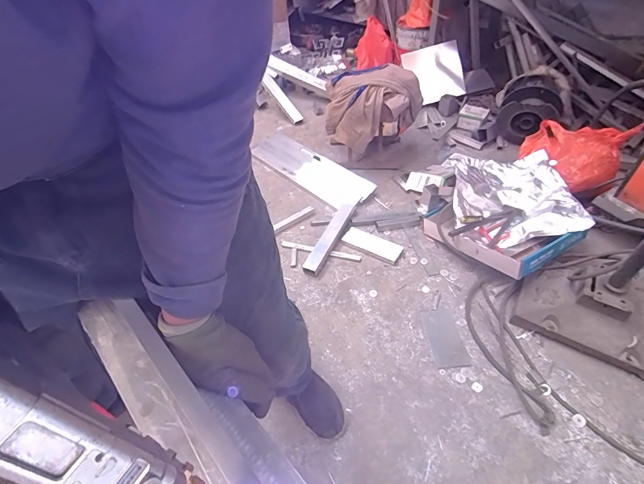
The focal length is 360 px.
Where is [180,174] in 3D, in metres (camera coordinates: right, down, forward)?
(-0.115, -0.055, 0.294)

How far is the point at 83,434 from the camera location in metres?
0.183

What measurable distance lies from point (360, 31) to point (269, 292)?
2516 millimetres

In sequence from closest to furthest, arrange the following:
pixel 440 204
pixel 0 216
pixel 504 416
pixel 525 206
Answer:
pixel 0 216 < pixel 504 416 < pixel 525 206 < pixel 440 204

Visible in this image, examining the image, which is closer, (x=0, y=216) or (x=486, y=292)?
(x=0, y=216)

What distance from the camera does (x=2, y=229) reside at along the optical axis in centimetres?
38.9

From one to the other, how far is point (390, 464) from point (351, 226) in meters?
0.779

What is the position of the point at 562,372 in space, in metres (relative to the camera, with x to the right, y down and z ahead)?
(0.640, 0.347, 0.966)

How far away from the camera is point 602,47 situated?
1668 millimetres

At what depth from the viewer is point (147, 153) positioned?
0.293m

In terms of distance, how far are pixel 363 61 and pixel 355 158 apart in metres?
0.821

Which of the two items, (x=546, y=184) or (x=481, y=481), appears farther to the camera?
(x=546, y=184)

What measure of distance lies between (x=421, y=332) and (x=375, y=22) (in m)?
1.822

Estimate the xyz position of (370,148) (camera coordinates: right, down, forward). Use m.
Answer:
(0.223, -0.427, 1.658)

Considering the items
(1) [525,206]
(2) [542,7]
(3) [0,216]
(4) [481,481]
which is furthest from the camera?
(2) [542,7]

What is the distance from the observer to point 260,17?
0.213 m

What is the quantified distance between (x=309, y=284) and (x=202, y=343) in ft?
2.647

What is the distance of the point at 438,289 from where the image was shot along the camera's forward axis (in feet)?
3.847

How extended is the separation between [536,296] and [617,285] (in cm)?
18.9

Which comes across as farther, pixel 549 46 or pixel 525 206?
pixel 549 46

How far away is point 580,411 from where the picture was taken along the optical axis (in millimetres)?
894

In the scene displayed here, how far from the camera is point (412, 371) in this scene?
99.4 cm

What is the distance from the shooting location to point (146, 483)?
197 mm
